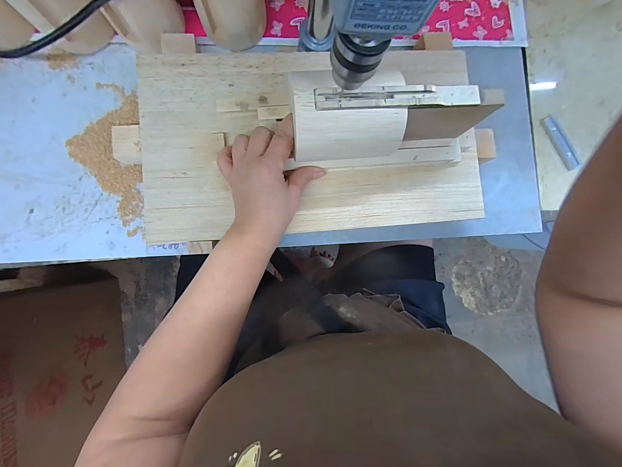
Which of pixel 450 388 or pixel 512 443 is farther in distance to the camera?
pixel 450 388

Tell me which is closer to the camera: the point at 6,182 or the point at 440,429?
the point at 440,429

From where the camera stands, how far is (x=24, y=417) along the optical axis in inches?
23.12

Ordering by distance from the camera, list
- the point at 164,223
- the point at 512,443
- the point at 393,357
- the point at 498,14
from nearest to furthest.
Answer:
the point at 512,443 → the point at 393,357 → the point at 164,223 → the point at 498,14

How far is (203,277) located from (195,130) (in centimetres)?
16.9

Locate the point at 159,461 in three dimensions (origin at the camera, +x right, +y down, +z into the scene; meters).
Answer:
(-0.103, 0.154, 0.185)

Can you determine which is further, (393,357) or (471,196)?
(471,196)

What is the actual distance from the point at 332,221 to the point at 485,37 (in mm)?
348

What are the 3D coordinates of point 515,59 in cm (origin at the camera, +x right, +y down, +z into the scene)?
(28.9, -24.7, 38.8)

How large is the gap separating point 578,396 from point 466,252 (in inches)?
40.23

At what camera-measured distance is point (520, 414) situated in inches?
6.26

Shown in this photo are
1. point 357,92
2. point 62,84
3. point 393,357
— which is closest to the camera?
point 393,357

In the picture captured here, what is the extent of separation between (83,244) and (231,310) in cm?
20.8

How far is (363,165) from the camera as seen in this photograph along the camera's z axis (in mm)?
313

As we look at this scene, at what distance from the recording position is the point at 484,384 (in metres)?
0.177

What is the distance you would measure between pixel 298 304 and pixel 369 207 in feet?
0.518

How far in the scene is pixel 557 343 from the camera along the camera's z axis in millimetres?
196

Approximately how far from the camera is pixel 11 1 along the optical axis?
26.6 cm

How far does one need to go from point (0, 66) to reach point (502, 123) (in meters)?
0.633

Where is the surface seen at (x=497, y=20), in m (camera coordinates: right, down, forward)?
(0.262, -0.299, 0.385)

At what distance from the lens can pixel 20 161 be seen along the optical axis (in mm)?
317

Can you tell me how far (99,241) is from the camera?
313 millimetres

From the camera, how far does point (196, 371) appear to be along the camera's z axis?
0.218m
